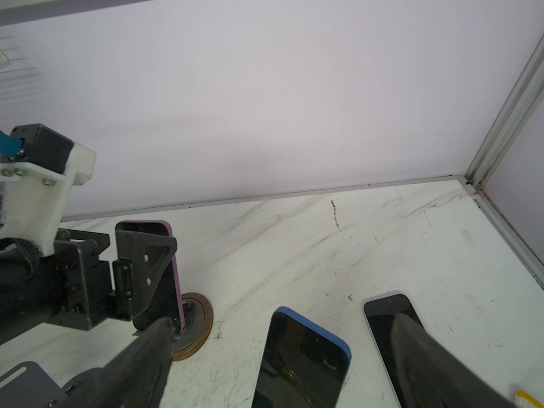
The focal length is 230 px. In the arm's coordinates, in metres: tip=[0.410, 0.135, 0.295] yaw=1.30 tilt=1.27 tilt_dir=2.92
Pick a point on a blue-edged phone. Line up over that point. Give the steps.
Blue-edged phone: pixel (306, 356)
Where the gripper would land: (305, 394)
Gap right in the picture ≈ 0.005 m
Gap up in the picture ≈ 0.021 m
Picture right, in the arm's axes = (cos(yaw), sin(yaw)) = (cos(1.30), sin(1.30)) = (0.267, 0.964)
Picture up, in the arm's axes = (-sin(yaw), cos(yaw)) = (-0.964, 0.267)
Move = gap right * picture right + gap up * picture up = 0.005 * (0.267, 0.964) + 0.021 * (-0.964, 0.267) = (-0.019, 0.010) m
New position = tip + move = (0.410, 0.135) + (-0.019, 0.010) = (0.391, 0.145) m
Distance to move = sqrt((-0.019)^2 + 0.010^2) = 0.021 m
Lined up already (within 0.02 m)? 0.021 >= 0.02, so no
